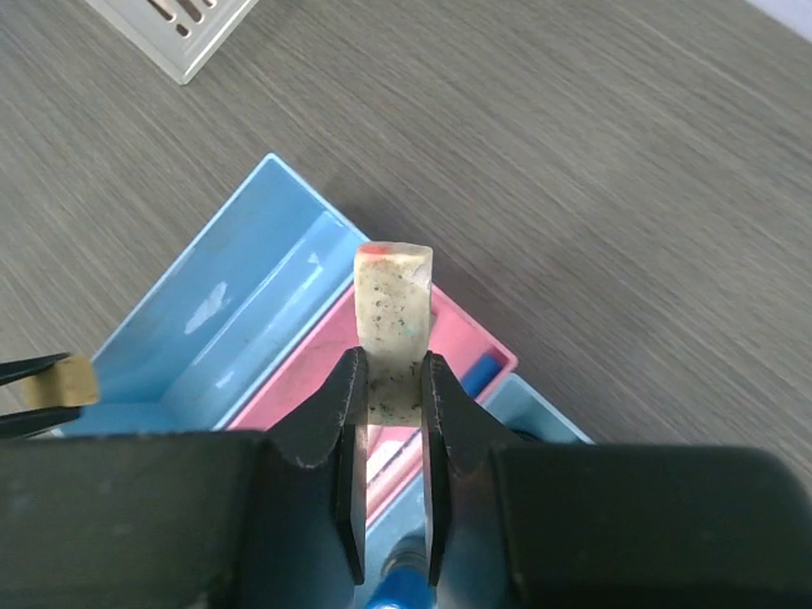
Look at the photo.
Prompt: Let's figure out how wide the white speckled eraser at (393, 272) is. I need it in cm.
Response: Approx. 1.9 cm.

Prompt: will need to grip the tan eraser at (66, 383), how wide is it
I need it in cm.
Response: Approx. 1.8 cm.

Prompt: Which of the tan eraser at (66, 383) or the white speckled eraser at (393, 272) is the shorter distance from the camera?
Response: The white speckled eraser.

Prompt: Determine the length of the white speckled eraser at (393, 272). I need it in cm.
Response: Approx. 5.2 cm.

